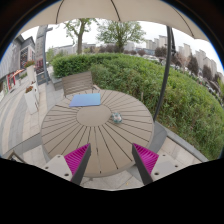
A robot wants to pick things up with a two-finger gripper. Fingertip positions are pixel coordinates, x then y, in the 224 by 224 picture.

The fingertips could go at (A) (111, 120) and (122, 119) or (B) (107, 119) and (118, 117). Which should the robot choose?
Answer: A

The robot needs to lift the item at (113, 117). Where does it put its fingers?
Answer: [[110, 119], [122, 117]]

